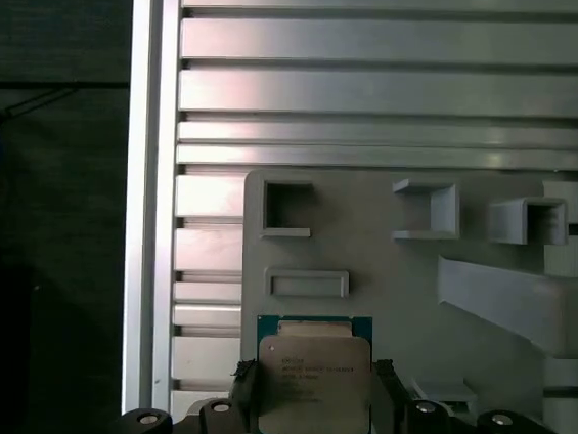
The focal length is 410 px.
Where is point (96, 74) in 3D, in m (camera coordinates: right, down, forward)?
(-0.562, -0.417, 1.177)

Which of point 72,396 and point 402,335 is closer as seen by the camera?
point 402,335

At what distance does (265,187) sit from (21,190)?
3.885 feet

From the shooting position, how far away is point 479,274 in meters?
0.23

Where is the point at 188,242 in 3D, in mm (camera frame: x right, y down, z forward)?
(-74, 19, 302)

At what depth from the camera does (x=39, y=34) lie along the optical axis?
46.78 inches

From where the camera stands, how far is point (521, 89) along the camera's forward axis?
0.30 meters

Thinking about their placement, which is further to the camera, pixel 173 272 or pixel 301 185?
pixel 173 272

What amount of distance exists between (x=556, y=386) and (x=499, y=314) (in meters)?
0.14

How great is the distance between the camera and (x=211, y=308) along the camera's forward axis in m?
0.30

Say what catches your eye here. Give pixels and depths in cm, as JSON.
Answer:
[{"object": "single grey tray", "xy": [373, 274], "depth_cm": 29.2}]

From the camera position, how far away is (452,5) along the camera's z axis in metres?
0.30

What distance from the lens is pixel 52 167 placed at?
116.7 centimetres

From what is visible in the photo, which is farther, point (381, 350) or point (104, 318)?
point (104, 318)

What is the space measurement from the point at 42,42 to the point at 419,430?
144.4cm

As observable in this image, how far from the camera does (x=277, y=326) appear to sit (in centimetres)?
16.2

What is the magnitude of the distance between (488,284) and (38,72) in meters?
1.37

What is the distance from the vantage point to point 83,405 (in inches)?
44.72
